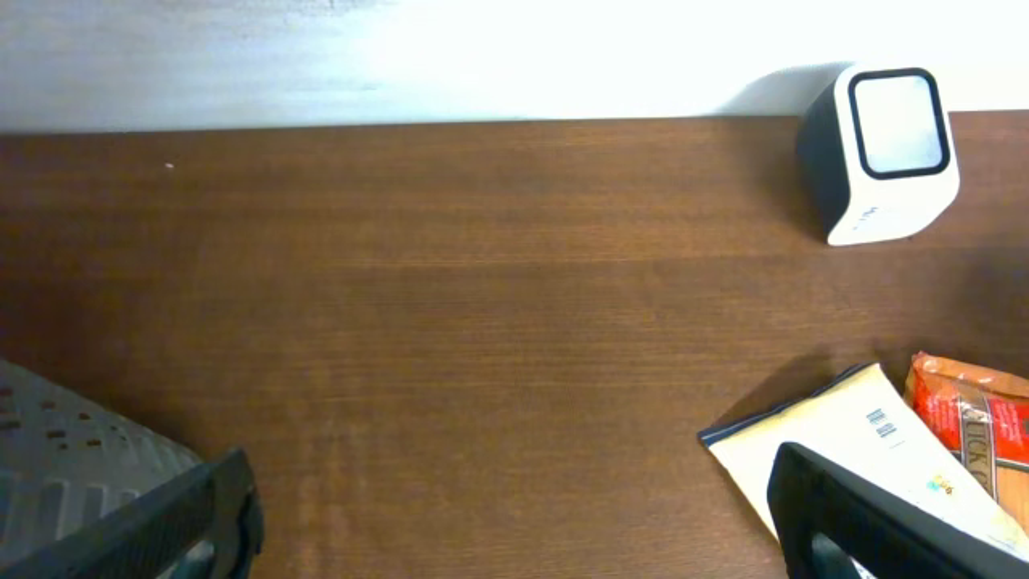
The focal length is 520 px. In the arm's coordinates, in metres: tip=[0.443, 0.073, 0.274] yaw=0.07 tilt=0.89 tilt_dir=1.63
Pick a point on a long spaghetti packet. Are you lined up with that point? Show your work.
Long spaghetti packet: at (967, 399)
Spot straight below the gripper: (508, 518)
Error right in the image ~ 0.320 m
Error up in the image ~ 0.077 m
Image right, in the arm's axes = (cos(yaw), sin(yaw)) = (cos(0.07), sin(0.07)) = (0.998, 0.070)
Image up, in the arm's axes = (-sin(yaw), cos(yaw)) = (-0.070, 0.998)
Move = error right * image right + error up * image up = 0.320 * (0.998, 0.070) + 0.077 * (-0.070, 0.998) = (0.314, 0.099) m
New position = tip + move = (0.443, 0.073) + (0.314, 0.099) = (0.757, 0.172) m
Distance to move = sqrt(0.314**2 + 0.099**2) = 0.329 m
Lined up (within 0.02 m)? 0.329 >= 0.02, so no
